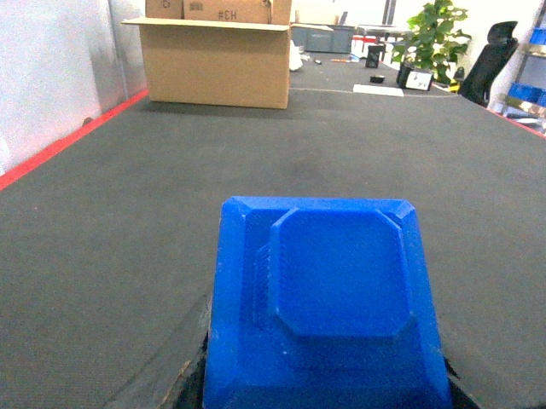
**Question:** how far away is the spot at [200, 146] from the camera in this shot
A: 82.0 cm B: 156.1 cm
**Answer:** A

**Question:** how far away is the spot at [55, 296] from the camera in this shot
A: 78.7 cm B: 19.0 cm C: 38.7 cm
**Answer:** C

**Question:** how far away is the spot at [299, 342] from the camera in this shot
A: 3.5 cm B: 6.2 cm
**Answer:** B

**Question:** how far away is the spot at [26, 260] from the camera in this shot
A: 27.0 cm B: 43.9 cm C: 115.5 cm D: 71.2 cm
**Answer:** B

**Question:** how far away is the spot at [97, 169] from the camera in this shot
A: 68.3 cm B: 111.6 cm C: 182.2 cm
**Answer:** A

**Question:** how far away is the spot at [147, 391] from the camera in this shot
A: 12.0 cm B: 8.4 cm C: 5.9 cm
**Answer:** C

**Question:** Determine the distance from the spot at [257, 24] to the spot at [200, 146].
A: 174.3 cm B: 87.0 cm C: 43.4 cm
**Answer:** C

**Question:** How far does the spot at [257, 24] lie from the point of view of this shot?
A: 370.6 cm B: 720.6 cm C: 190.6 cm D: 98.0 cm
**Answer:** D

